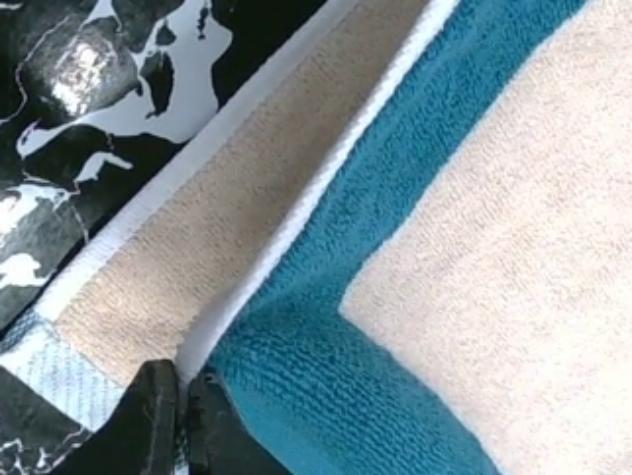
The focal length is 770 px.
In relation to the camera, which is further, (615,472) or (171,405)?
(615,472)

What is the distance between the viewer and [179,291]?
196 mm

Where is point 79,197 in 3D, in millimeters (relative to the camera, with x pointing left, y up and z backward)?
(58, 10, -183)

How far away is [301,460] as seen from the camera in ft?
0.614

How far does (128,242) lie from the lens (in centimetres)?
18.7

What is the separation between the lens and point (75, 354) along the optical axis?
19.4 cm

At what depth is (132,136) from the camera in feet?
0.599

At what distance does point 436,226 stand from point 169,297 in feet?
0.258

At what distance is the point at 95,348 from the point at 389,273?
0.277 feet

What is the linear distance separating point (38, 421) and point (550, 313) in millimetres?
163

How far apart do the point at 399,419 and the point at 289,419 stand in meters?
0.041

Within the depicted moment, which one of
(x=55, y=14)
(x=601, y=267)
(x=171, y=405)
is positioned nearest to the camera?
(x=171, y=405)

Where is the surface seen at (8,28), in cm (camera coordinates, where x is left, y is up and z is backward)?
(6.6, 4.5, -16.0)

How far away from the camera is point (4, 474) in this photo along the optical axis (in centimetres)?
20.7

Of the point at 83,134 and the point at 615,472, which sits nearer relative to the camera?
the point at 83,134

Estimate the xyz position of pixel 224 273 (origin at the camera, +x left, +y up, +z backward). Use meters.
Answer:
(0.024, -0.010, -0.200)

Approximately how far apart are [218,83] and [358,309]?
2.95 inches

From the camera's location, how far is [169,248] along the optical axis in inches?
7.54

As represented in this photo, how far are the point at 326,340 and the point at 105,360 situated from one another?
5.9 centimetres

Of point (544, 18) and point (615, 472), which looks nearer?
point (544, 18)

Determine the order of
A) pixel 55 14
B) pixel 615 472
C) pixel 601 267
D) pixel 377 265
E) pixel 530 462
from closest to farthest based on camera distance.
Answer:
1. pixel 55 14
2. pixel 377 265
3. pixel 601 267
4. pixel 530 462
5. pixel 615 472

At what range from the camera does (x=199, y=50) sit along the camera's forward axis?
18.1cm

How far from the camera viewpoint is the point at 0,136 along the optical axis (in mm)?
168
